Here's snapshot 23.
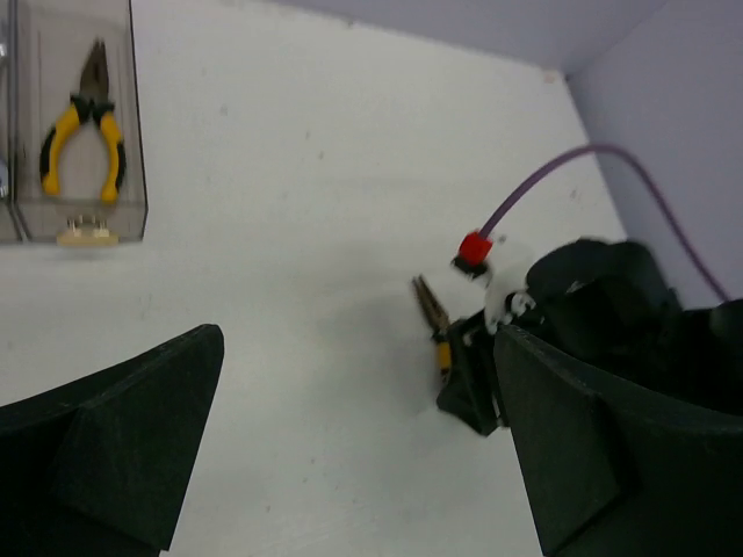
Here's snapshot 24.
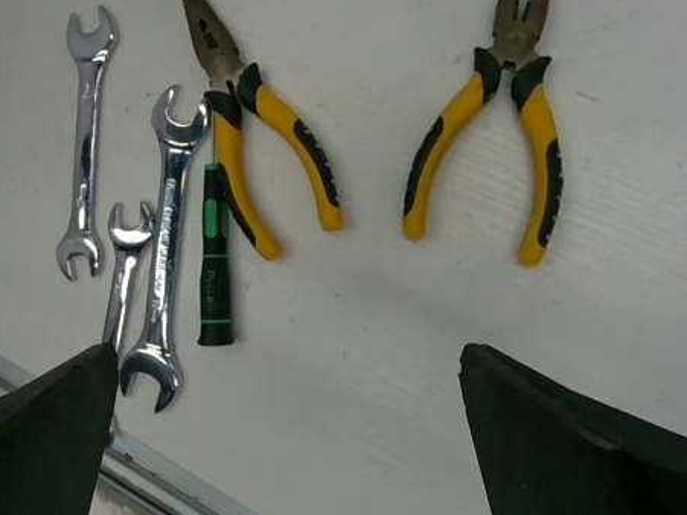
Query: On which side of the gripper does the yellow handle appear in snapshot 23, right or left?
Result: Left.
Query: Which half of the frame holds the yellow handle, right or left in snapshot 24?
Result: Right.
